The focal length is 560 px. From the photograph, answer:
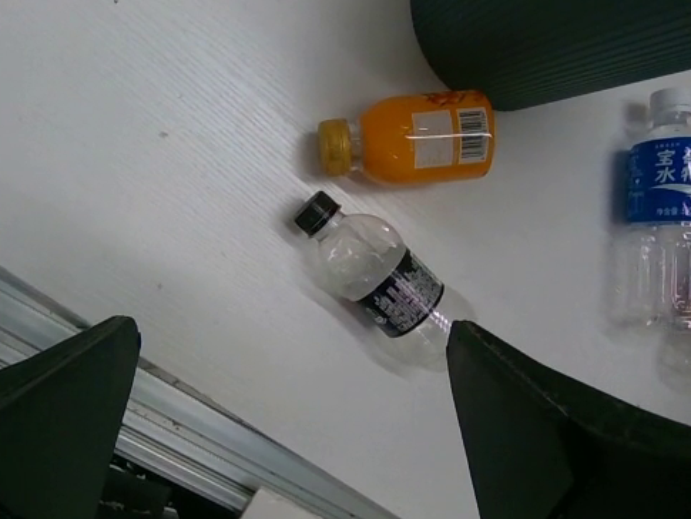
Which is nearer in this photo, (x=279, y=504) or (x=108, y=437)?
(x=108, y=437)

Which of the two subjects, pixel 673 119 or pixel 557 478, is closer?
pixel 557 478

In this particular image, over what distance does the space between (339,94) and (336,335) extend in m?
0.181

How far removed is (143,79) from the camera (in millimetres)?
369

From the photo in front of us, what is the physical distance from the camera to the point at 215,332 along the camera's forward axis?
1.287 ft

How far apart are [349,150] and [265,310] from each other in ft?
0.421

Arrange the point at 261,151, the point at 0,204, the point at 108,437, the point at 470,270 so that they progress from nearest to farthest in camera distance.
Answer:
the point at 108,437 < the point at 0,204 < the point at 261,151 < the point at 470,270

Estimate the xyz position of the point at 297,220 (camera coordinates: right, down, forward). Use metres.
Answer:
(-0.034, -0.027, 0.385)

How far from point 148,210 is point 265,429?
0.179 m

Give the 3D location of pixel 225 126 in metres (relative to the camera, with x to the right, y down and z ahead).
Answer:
(-0.084, -0.094, 0.391)

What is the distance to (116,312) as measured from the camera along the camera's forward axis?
0.368m

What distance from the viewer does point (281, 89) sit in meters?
0.404

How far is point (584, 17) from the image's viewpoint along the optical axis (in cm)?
30.5

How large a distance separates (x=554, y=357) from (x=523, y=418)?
17.18 inches

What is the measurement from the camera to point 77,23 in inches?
13.91

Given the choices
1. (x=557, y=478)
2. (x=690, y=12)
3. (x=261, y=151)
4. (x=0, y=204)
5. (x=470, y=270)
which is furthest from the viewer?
(x=470, y=270)

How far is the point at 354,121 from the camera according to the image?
42.4 cm

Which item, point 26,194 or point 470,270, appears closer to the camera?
point 26,194

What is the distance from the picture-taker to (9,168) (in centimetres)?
34.2

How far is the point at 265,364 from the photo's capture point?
1.332 ft

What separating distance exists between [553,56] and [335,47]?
0.154 m

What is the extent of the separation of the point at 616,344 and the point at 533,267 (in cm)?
11.9

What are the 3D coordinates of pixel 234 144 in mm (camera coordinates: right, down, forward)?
(-79, -81, 393)
